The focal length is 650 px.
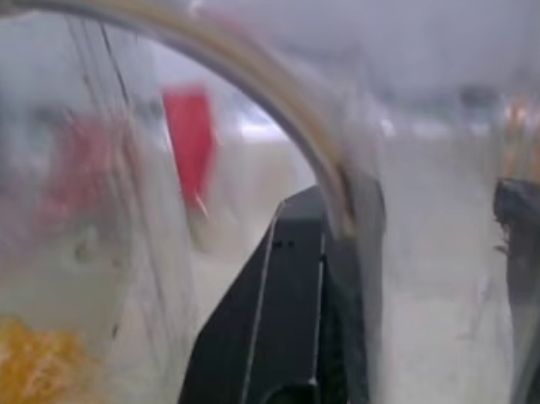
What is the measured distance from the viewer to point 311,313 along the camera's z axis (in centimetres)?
6.5

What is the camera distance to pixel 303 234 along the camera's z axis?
0.073 metres

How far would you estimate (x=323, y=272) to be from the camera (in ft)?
0.224

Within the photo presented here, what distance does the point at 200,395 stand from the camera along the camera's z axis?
0.061 m

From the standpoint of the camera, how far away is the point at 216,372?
62mm
